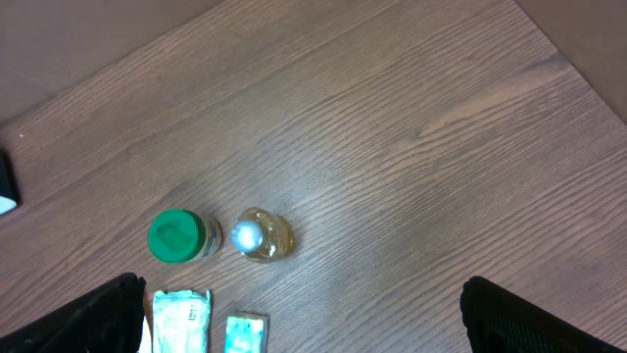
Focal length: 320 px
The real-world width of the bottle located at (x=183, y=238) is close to 62 millimetres.
